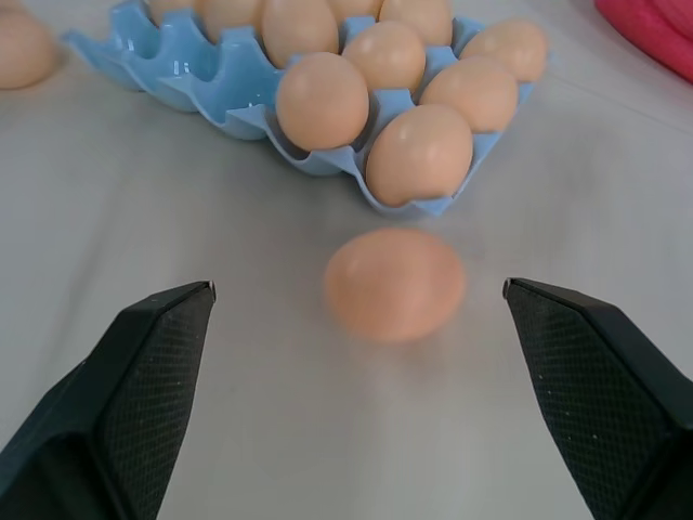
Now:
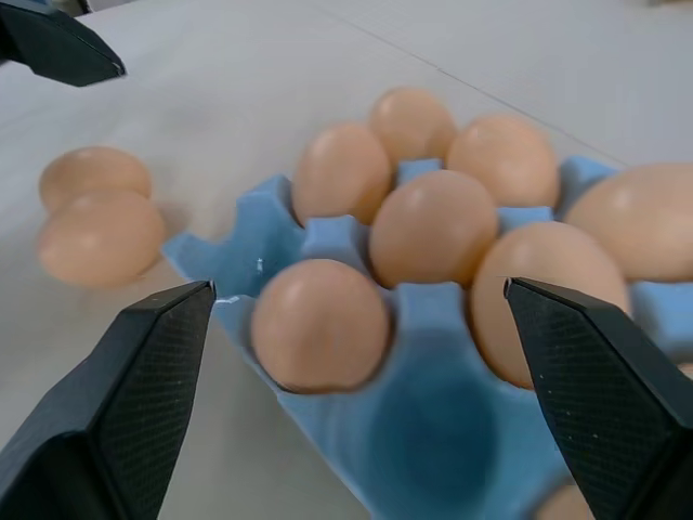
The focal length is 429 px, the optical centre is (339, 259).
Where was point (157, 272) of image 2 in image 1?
[57, 87]
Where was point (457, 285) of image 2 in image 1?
[255, 40]
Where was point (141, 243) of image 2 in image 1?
[42, 59]
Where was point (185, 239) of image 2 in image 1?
[82, 40]
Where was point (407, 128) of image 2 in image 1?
out of view
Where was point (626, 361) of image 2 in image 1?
on the gripper
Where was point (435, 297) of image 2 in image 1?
[243, 43]
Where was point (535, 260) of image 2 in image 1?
[290, 16]
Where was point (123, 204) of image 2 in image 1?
[22, 28]
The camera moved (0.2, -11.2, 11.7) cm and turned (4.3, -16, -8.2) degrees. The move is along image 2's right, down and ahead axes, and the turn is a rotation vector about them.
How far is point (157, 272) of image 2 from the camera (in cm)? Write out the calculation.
Same point in image 1: (57, 87)
Lens distortion: small
Without the rotation = (57, 87) rotated by (-4.3, 16, 8.2) degrees = (230, 116)
Shift in y = 116 - 272 = -156 px
Pixels from centre = 116 - 259 = -143 px
Depth = (focal length * move down - pixels from centre * move ahead) / shift = (429 * (-11.2) - (-143) * 11.7) / (-156) = (-4804.8 - (-1673.1)) / (-156) = -3131.7 / (-156) = 20.1 cm
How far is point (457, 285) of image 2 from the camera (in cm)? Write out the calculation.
Same point in image 1: (255, 40)
Lens distortion: small
Without the rotation = (255, 40) rotated by (-4.3, 16, 8.2) degrees = (405, 79)
Shift in y = 79 - 285 = -206 px
Pixels from centre = 79 - 259 = -180 px
Depth = (focal length * move down - pixels from centre * move ahead) / shift = (429 * (-11.2) - (-180) * 11.7) / (-206) = (-4804.8 - (-2106)) / (-206) = -2698.8 / (-206) = 13.1 cm
